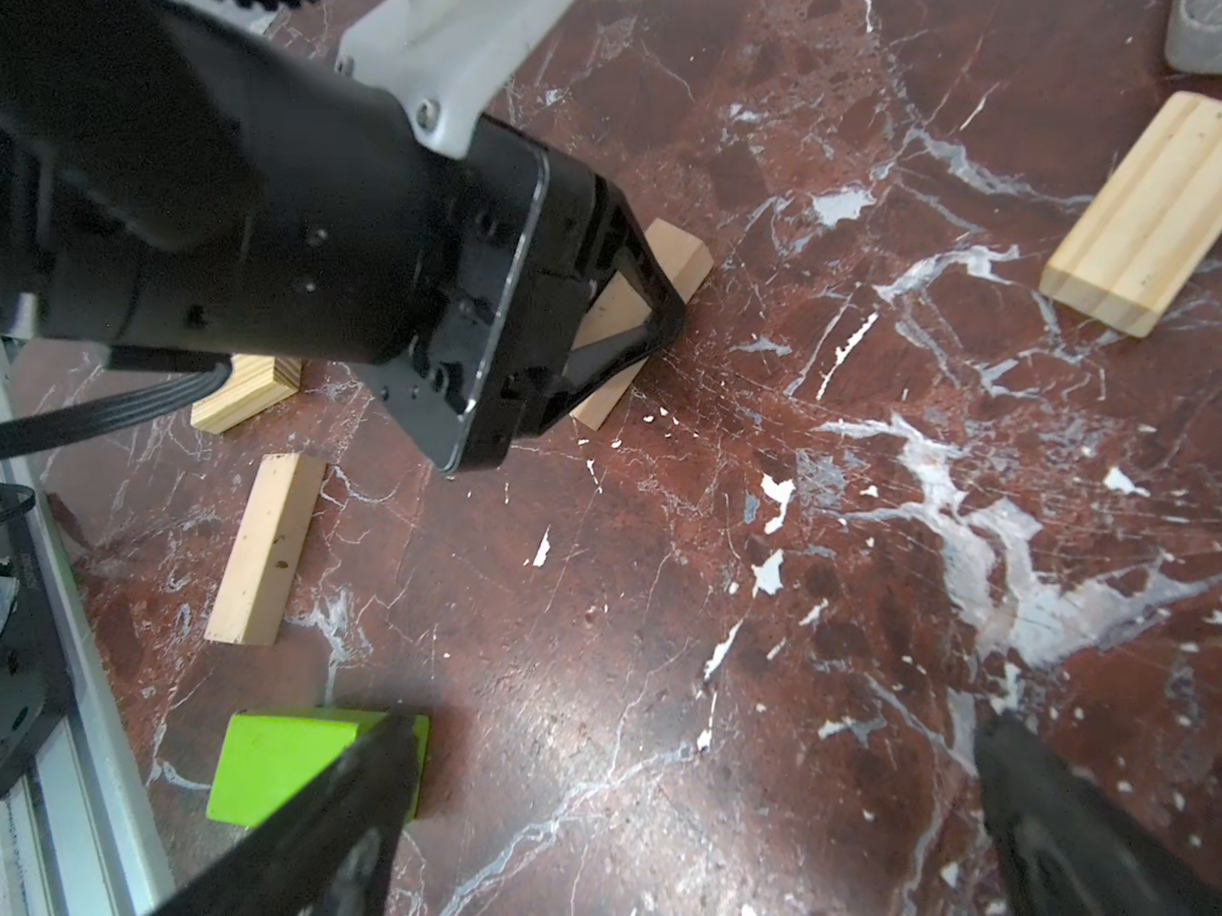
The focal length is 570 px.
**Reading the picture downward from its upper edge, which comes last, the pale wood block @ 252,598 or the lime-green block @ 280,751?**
The lime-green block.

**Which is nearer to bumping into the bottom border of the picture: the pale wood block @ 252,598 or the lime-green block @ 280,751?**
The lime-green block.

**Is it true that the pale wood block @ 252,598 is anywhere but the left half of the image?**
No.

